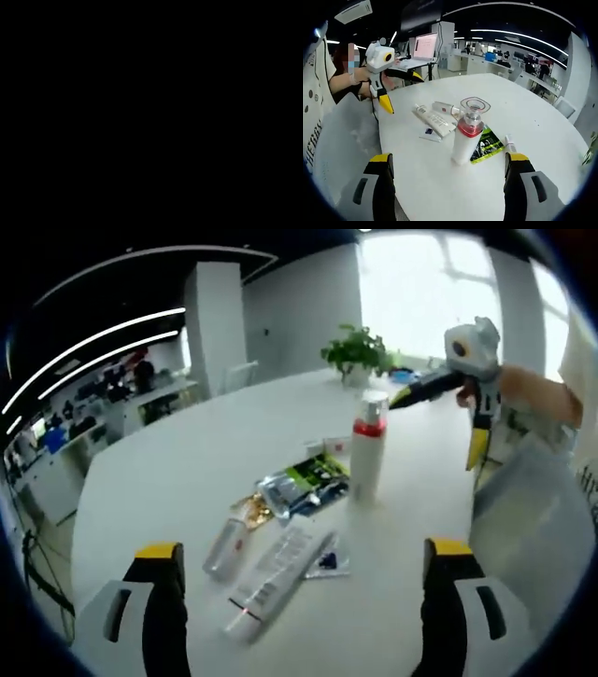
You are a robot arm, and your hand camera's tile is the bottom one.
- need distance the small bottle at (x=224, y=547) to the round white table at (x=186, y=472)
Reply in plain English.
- The round white table at (x=186, y=472) lies at a distance from the small bottle at (x=224, y=547) of about 10.4 inches.
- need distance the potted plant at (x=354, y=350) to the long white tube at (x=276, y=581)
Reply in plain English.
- The long white tube at (x=276, y=581) lies at a distance from the potted plant at (x=354, y=350) of about 39.0 inches.
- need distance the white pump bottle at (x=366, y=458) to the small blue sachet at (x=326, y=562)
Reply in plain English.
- The small blue sachet at (x=326, y=562) lies at a distance from the white pump bottle at (x=366, y=458) of about 5.5 inches.
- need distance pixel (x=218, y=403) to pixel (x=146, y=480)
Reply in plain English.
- Pixel (x=146, y=480) lies at a distance from pixel (x=218, y=403) of about 24.2 inches.
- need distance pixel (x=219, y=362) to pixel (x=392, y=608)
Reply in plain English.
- Pixel (x=392, y=608) lies at a distance from pixel (x=219, y=362) of about 120.8 inches.
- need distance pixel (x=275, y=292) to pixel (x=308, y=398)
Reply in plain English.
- Pixel (x=308, y=398) lies at a distance from pixel (x=275, y=292) of about 118.9 inches.
